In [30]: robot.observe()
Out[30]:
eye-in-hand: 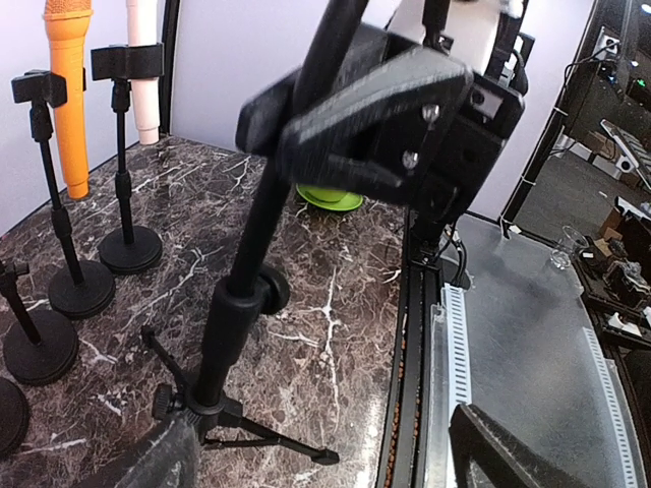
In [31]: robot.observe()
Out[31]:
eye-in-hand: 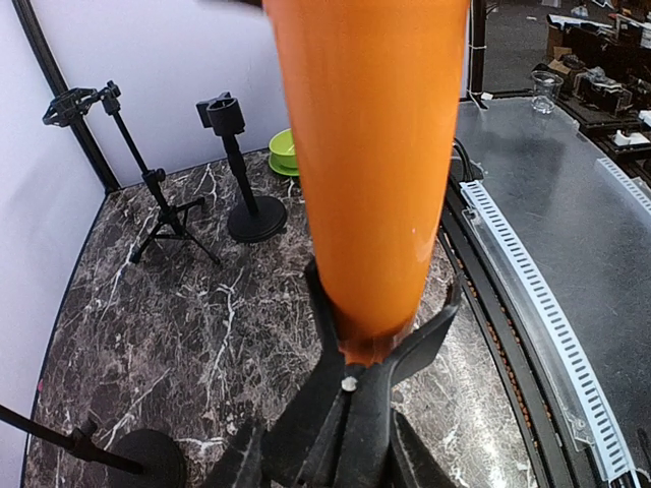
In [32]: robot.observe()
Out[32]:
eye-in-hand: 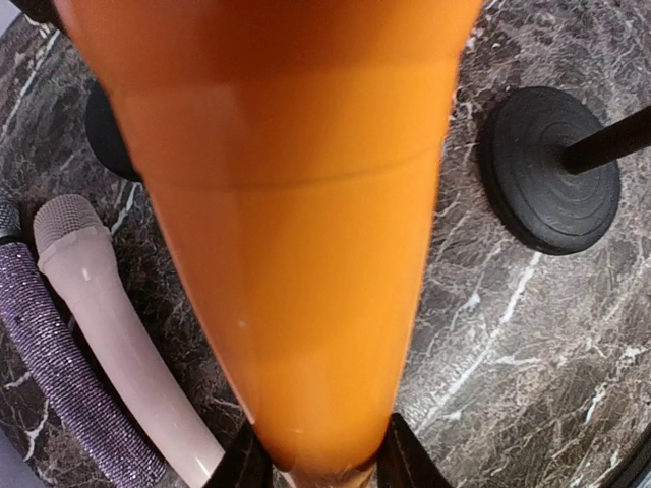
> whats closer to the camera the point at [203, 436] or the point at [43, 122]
the point at [203, 436]
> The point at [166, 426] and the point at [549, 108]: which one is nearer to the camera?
the point at [166, 426]
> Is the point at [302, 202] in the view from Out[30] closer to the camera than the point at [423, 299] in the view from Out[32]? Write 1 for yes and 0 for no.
0
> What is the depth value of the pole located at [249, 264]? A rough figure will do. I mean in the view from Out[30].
approximately 0.12 metres
